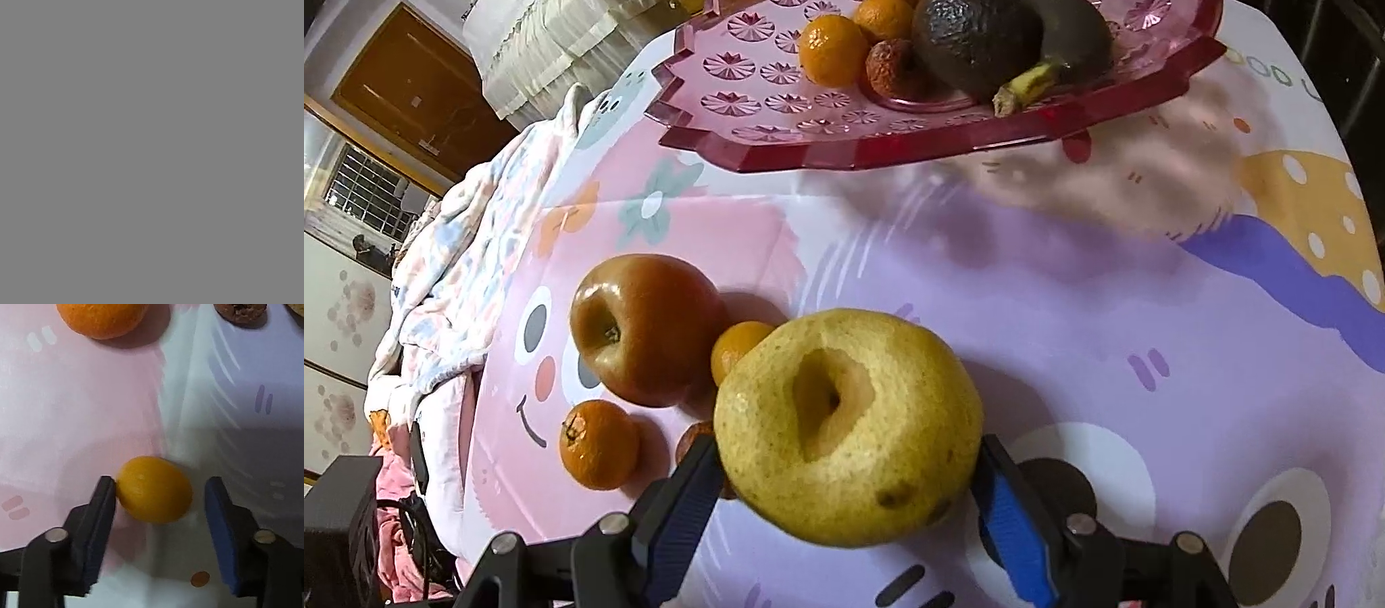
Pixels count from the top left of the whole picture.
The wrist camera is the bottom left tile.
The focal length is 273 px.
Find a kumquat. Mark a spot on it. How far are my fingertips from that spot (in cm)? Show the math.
Where the fingertips would meet: pixel (156, 487), depth: about 13.1 cm
Kumquat: pixel (155, 489), depth: about 11.6 cm
Forward = object depth - fingertip depth = 11.6 - 13.1 = -1.5 cm
Right of the fingertips: about 0.0 cm
Down from the fingertips: about -0.3 cm
Straight-line distance = sqrt(forward^2 + right^2 + down^2) = sqrt((-1.5)^2 + 0.0^2 + (-0.3)^2) = 1.5 cm
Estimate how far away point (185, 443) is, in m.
0.143
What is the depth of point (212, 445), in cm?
14.6
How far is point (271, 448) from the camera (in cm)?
15.3
